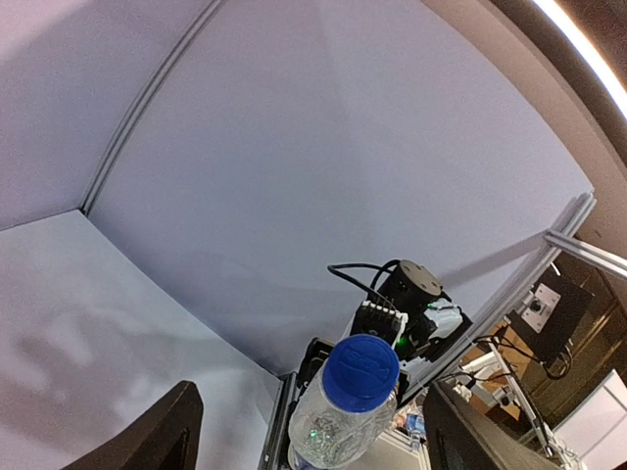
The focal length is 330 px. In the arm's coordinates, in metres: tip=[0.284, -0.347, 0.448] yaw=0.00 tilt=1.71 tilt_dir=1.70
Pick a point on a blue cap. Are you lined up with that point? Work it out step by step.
Blue cap: pixel (362, 367)
Going straight down, the gripper lands: below the image
Offset right in the image ≈ 0.019 m
Offset up in the image ≈ 0.028 m
Image right, in the arm's axes = (cos(yaw), sin(yaw)) = (cos(0.00), sin(0.00)) = (1.000, 0.000)
Image up, in the arm's axes = (-sin(yaw), cos(yaw)) = (0.000, 1.000)
Move = offset right × image right + offset up × image up = 0.019 × (1.000, 0.000) + 0.028 × (0.000, 1.000) = (0.019, 0.028) m
Target = tip + move = (0.284, -0.347) + (0.019, 0.028) = (0.303, -0.319) m
Distance to move = √(0.019² + 0.028²) = 0.034 m
Lined up (within 0.02 m)? 0.034 ≥ 0.02, so no
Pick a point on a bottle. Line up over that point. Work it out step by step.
Bottle: pixel (347, 405)
Going straight down, the gripper lands: below the image
Offset right in the image ≈ 0.024 m
Offset up in the image ≈ 0.021 m
Image right, in the arm's axes = (cos(yaw), sin(yaw)) = (cos(0.00), sin(0.00)) = (1.000, 0.000)
Image up, in the arm's axes = (-sin(yaw), cos(yaw)) = (0.000, 1.000)
Move = offset right × image right + offset up × image up = 0.024 × (1.000, 0.000) + 0.021 × (0.000, 1.000) = (0.024, 0.021) m
Target = tip + move = (0.284, -0.347) + (0.024, 0.021) = (0.308, -0.326) m
Distance to move = √(0.024² + 0.021²) = 0.032 m
Already lined up (within 0.02 m)? 0.032 ≥ 0.02, so no
